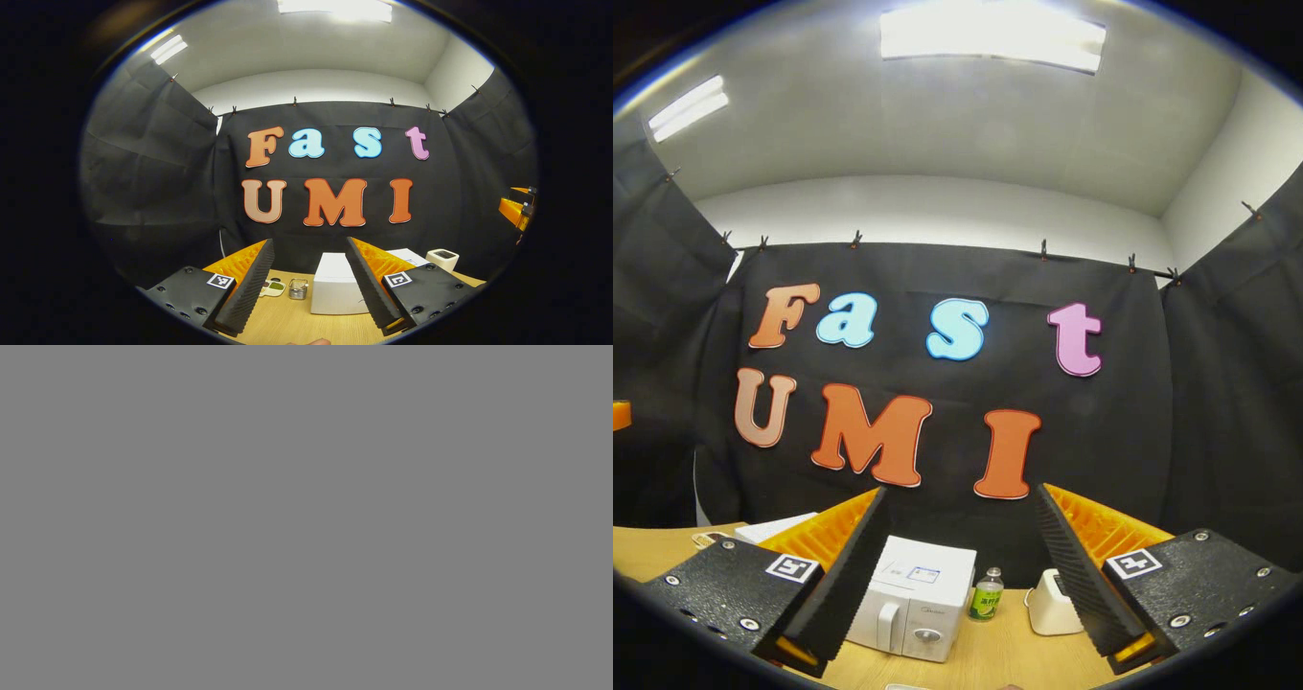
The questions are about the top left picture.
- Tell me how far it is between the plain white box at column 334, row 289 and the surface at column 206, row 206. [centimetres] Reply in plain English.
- Approximately 93.8 cm.
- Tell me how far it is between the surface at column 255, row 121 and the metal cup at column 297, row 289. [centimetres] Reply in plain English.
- Approximately 128.1 cm.
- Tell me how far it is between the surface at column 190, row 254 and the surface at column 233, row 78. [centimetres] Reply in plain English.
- Approximately 305.1 cm.
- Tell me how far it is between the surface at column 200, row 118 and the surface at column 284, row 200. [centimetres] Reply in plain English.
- Approximately 96.6 cm.
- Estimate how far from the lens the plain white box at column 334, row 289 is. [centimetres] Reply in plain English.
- 34.1 cm.
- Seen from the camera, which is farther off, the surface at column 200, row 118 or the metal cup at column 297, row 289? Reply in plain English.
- The surface at column 200, row 118, by depth.
